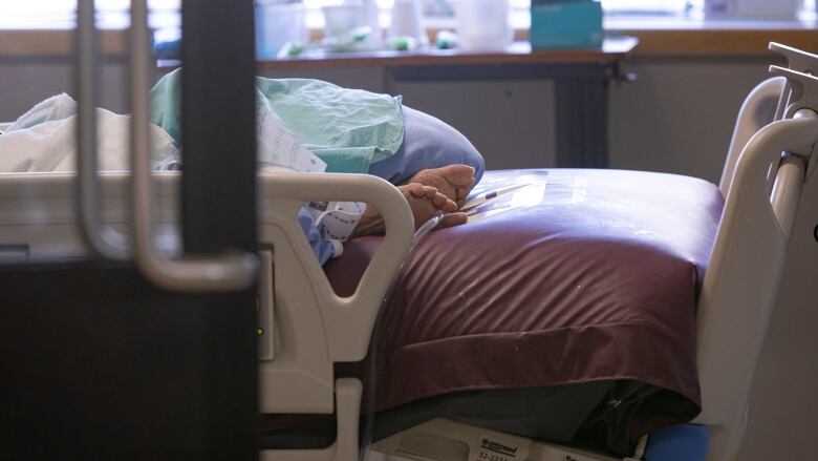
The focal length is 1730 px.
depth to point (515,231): 3.65 metres.
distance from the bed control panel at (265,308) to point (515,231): 0.58 metres.
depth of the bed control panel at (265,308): 3.43 metres.
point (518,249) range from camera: 3.59 metres.
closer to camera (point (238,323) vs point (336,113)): Point (238,323).
